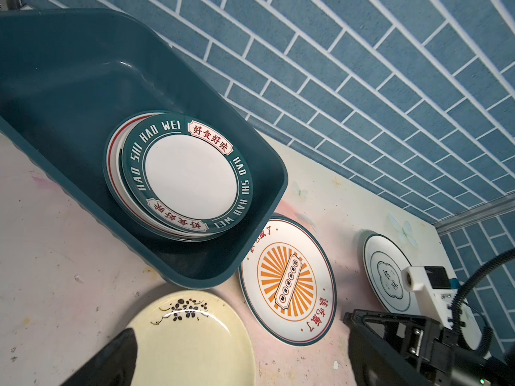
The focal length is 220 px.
Question: The dark teal plastic bin at <55, 73> is where the top plate at <186, 174> has to end up. Which way does it move, left or right?
Answer: Left

Question: Down or up: in the picture, where is the top plate at <186, 174> compared with the dark teal plastic bin at <55, 73>?
Answer: Down

